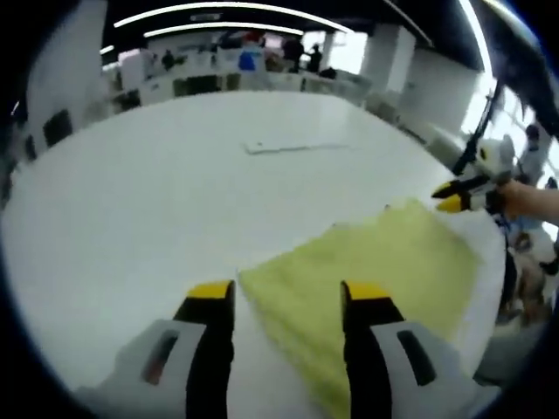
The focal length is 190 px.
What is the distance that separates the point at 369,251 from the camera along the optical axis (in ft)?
0.697

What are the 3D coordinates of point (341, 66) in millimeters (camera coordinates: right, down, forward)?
(1612, -3991, 4128)

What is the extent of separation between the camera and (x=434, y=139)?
1587mm

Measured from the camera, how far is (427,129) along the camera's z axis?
3.335 m

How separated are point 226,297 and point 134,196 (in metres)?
0.256

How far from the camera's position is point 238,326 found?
0.137 meters

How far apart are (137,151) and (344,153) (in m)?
0.482

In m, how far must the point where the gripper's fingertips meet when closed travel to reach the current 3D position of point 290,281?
0.056

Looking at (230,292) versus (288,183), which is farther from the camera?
(288,183)

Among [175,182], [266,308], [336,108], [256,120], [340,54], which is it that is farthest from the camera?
[340,54]

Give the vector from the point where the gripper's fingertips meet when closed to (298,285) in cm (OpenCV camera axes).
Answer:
(1.4, 2.9, 4.7)

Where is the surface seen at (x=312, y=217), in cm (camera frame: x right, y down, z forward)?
(3.5, 1.8, 24.7)

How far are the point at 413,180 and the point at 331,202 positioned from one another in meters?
0.281

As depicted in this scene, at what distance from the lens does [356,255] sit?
20.7 centimetres

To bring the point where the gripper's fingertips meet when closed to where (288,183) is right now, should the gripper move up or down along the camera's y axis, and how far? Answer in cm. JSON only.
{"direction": "up", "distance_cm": 8.3}

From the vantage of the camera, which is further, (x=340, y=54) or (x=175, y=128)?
(x=340, y=54)

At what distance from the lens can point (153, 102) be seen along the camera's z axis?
1391 millimetres

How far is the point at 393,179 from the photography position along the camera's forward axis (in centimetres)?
36.5

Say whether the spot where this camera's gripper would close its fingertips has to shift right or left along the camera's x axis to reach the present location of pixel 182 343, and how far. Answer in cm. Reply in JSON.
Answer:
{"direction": "left", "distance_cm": 3.4}

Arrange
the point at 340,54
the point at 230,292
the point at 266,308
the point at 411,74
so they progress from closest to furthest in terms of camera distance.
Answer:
the point at 230,292 → the point at 266,308 → the point at 411,74 → the point at 340,54

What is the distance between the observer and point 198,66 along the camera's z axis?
4.783ft

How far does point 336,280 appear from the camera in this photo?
179mm

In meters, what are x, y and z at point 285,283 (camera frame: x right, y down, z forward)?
(-0.001, 0.078, 0.171)

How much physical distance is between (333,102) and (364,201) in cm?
75.2

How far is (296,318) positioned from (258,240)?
0.098 meters

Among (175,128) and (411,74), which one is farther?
(411,74)

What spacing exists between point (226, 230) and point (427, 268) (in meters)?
0.287
